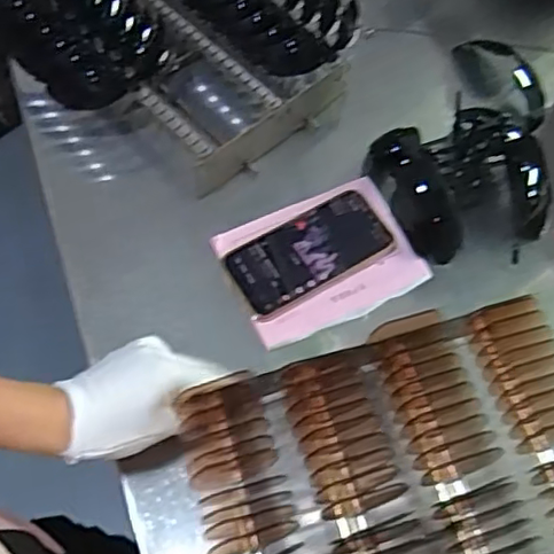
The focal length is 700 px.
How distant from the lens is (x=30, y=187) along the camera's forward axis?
1669mm

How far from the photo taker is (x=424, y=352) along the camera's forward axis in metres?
0.633

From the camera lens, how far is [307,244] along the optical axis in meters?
0.665

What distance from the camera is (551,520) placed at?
2.005 ft

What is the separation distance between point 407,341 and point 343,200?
155mm

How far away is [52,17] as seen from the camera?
0.704 metres

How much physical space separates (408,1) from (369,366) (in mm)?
551

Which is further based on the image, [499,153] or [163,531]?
[499,153]

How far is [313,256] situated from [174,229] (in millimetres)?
138

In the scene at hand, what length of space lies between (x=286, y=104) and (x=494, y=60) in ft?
0.865

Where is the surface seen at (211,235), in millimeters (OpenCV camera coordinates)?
(-62, -41, 673)

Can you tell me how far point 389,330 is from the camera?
604 mm

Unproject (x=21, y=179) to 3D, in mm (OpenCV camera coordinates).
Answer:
(-598, -232, 1661)

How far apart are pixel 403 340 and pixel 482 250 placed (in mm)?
133

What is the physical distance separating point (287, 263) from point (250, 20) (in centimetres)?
25.2

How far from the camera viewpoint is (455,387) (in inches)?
24.74

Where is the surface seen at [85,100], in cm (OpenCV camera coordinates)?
(-18.7, -17.5, 68.9)

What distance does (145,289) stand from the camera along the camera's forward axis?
65.1 cm

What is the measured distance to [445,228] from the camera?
26.21 inches
